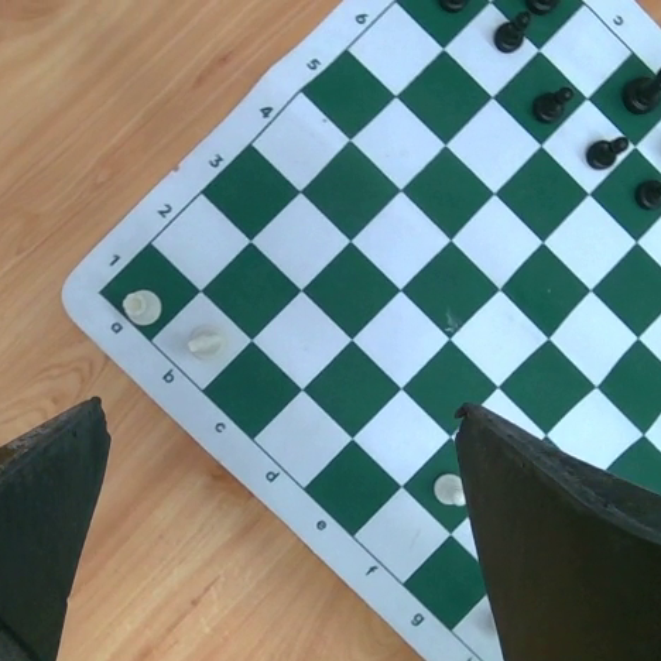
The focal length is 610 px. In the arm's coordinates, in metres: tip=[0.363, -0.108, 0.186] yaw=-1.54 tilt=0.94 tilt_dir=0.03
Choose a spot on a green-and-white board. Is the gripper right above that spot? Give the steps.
Green-and-white board: at (424, 269)
Where the gripper would land: (283, 392)
Error right in the picture ≈ 0.074 m
Error up in the picture ≈ 0.066 m
Picture right, in the arm's axes = (cos(yaw), sin(yaw)) = (cos(-1.54), sin(-1.54)) = (0.031, -1.000)
Picture up, in the arm's axes = (-sin(yaw), cos(yaw)) = (1.000, 0.031)
Move = error right · picture right + error up · picture up = 0.074 · (0.031, -1.000) + 0.066 · (1.000, 0.031) = (0.068, -0.072) m
New position = tip + move = (0.363, -0.108) + (0.068, -0.072) = (0.431, -0.180) m
Distance to move = √(0.068² + (-0.072)²) = 0.099 m
Lined up (within 0.02 m)? 0.099 ≥ 0.02, so no
